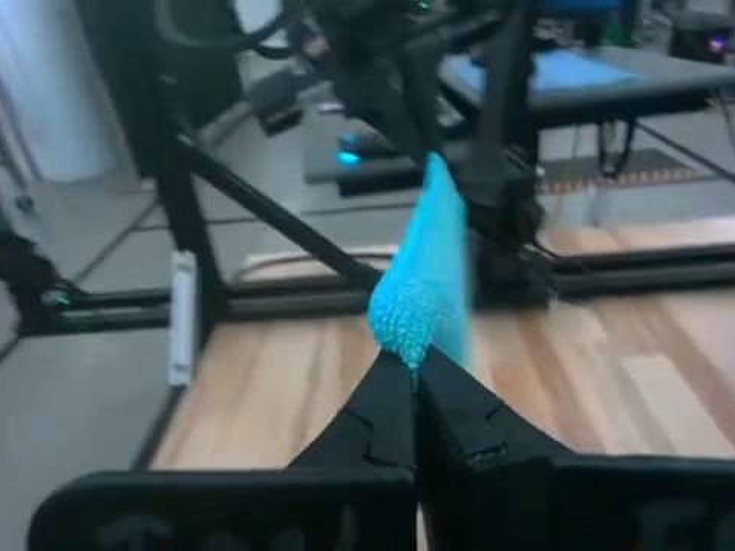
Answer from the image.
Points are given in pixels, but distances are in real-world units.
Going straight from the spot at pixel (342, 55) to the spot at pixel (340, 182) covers 0.580 meters.
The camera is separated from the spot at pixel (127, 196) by 3.583 meters.
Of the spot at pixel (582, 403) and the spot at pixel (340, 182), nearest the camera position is the spot at pixel (582, 403).
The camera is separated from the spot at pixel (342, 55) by 0.322 meters.
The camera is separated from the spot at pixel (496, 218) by 0.557 meters.
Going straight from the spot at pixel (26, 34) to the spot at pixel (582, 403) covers 4.086 meters.
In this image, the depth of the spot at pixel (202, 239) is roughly 0.573 meters.
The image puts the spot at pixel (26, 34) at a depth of 3.218 meters.
